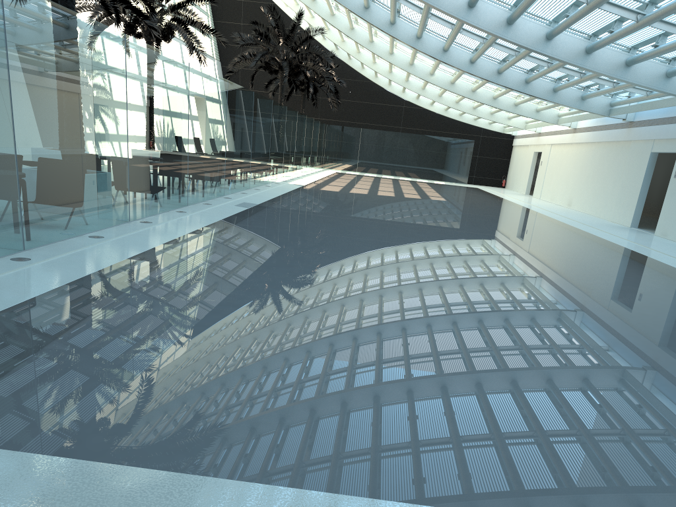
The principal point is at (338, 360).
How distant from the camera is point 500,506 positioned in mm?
2727

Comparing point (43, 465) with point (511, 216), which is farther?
point (511, 216)

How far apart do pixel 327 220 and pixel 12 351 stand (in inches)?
359

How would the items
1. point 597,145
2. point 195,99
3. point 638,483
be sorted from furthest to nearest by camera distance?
point 597,145
point 195,99
point 638,483

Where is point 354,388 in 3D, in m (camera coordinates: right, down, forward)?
(0.11, 0.19, 3.87)

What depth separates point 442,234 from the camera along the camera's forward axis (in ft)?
40.0

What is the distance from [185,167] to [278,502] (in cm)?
1028

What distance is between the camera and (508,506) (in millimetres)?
2734

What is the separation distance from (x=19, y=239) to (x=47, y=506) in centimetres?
503

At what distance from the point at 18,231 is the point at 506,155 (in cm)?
3578

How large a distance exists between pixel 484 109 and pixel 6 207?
29.0 metres

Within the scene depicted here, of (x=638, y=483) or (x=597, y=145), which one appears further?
(x=597, y=145)

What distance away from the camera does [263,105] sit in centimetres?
1755

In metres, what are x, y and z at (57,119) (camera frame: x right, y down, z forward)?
(-3.32, -2.85, 6.82)

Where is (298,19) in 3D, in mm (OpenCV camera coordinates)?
(-1677, -14562, 24569)

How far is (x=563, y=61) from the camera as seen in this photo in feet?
43.6

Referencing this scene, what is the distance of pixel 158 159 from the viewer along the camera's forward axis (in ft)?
32.8

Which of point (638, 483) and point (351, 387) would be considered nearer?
point (638, 483)

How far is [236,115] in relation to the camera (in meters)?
14.7

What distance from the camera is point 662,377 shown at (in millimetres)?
4763

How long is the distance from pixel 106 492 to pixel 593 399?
10.8ft

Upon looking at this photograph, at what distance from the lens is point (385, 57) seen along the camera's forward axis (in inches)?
956

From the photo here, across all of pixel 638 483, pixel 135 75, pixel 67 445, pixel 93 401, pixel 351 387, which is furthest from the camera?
pixel 135 75
